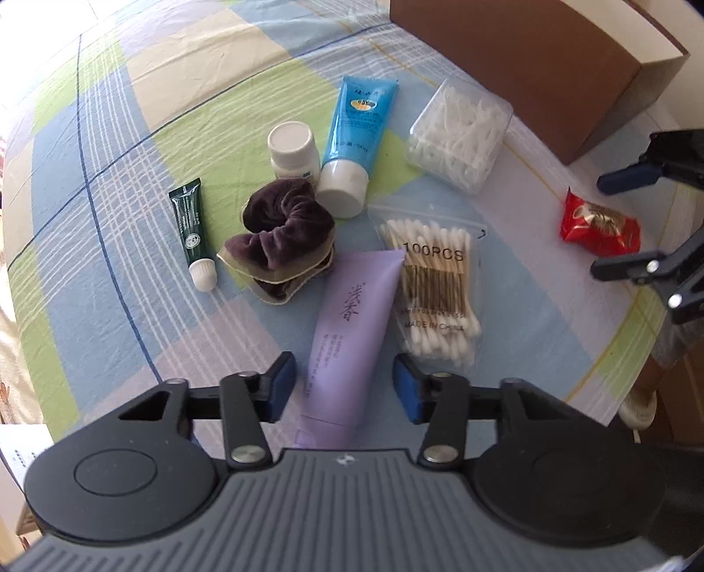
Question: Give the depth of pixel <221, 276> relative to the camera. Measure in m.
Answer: 0.184 m.

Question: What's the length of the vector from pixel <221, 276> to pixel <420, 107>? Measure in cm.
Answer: 19.2 cm.

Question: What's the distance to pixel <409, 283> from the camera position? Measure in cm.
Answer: 16.2 cm.

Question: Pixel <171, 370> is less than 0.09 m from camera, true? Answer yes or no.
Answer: No.

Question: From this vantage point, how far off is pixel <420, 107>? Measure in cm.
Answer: 22.7 cm.

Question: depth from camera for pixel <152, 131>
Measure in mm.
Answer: 222 mm.

